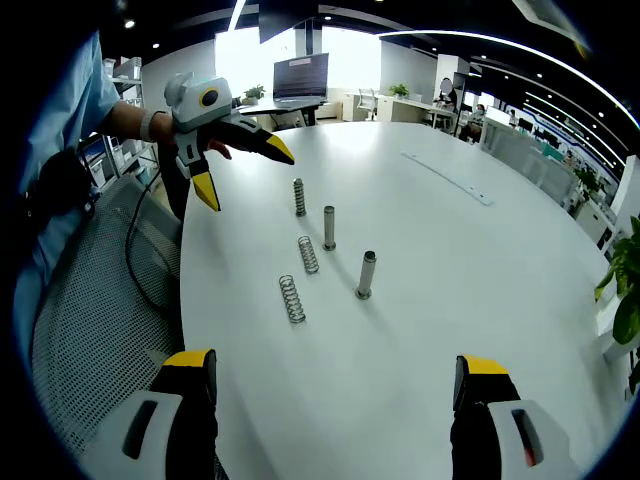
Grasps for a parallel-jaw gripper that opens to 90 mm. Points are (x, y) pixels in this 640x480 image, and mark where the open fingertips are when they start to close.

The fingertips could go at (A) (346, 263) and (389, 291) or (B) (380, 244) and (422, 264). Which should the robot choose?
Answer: A

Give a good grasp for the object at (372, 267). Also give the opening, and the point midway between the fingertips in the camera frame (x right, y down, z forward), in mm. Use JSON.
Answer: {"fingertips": [[354, 271], [379, 284]], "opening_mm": 28, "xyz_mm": [35, 21, 202]}

